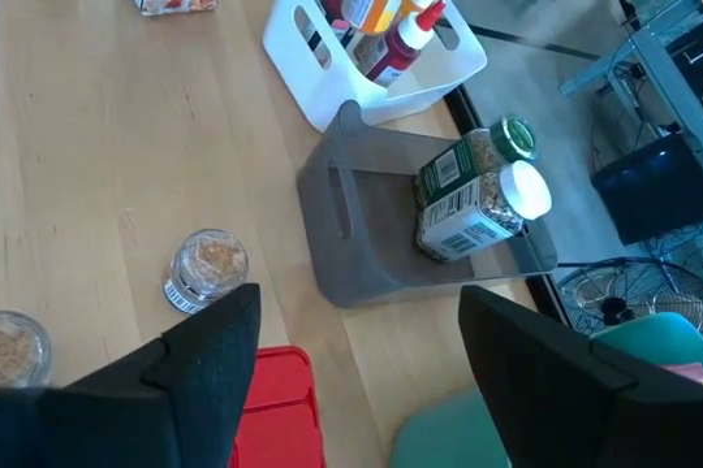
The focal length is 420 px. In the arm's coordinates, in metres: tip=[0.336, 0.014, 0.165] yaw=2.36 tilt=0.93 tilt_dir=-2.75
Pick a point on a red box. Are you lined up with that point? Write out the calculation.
Red box: pixel (272, 398)
Spot straight below the gripper: (202, 384)
Offset right in the picture ≈ 0.015 m
Offset up in the picture ≈ -0.013 m
Picture right, in the arm's axes = (cos(yaw), sin(yaw)) = (cos(2.36), sin(2.36)) = (-0.710, 0.704)
Picture up, in the arm's axes = (-sin(yaw), cos(yaw)) = (-0.704, -0.710)
Move = offset right · picture right + offset up · picture up = 0.015 · (-0.710, 0.704) + (-0.013) · (-0.704, -0.710) = (-0.001, 0.020) m
Target = tip + move = (0.336, 0.014) + (-0.001, 0.020) = (0.335, 0.034) m
Length of the move = √((-0.001)² + 0.020²) = 0.02002 m
Lined up (within 0.02 m)? 0.02002 ≥ 0.02, so no
